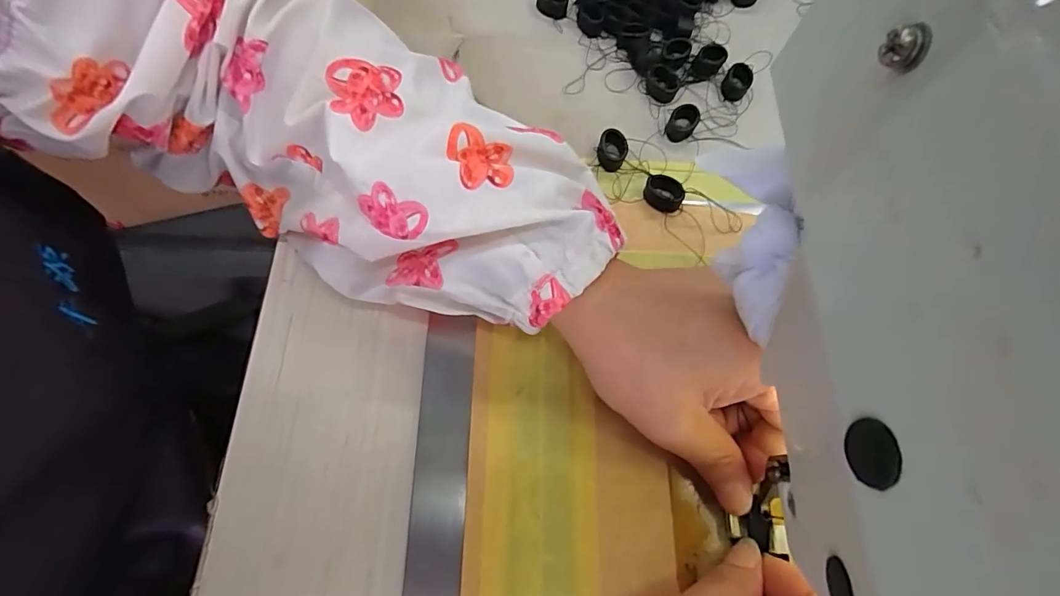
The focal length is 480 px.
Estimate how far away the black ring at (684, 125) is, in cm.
26.6
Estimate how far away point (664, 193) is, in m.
0.242
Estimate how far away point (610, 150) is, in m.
0.249
